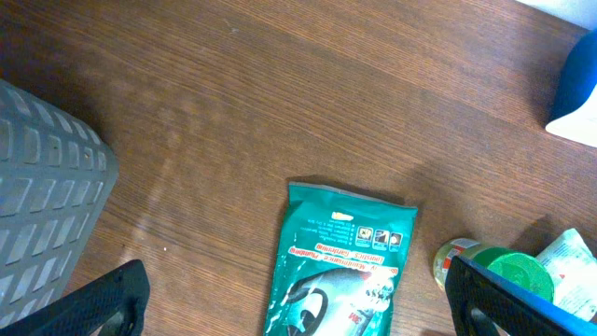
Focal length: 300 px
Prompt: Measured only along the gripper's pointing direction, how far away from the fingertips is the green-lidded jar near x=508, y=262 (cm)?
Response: Approximately 12.4 cm

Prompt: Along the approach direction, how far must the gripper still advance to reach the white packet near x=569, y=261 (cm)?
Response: Approximately 17.1 cm

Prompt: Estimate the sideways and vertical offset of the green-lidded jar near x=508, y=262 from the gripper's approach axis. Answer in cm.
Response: Right: 17.9 cm, then down: 11.3 cm

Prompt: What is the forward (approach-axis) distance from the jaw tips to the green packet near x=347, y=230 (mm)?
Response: Approximately 182 mm

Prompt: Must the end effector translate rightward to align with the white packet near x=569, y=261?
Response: Yes

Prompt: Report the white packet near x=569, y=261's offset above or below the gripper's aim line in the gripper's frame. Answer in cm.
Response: Down: 15.6 cm

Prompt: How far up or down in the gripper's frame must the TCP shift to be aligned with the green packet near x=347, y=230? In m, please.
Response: Down: 0.122 m

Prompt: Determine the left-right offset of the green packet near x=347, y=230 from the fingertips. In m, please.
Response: Right: 0.050 m

